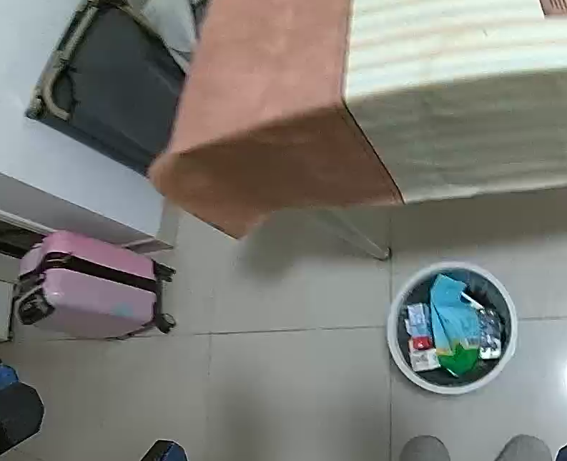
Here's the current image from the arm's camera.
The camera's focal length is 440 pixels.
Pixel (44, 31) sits 1.164 meters from the camera.
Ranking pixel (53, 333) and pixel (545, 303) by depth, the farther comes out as pixel (53, 333).
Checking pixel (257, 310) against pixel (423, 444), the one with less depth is pixel (423, 444).
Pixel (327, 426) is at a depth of 1.074 meters.
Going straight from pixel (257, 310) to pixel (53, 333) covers 1.191 meters.
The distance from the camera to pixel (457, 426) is 0.909 meters.
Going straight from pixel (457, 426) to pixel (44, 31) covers 1.648 meters.
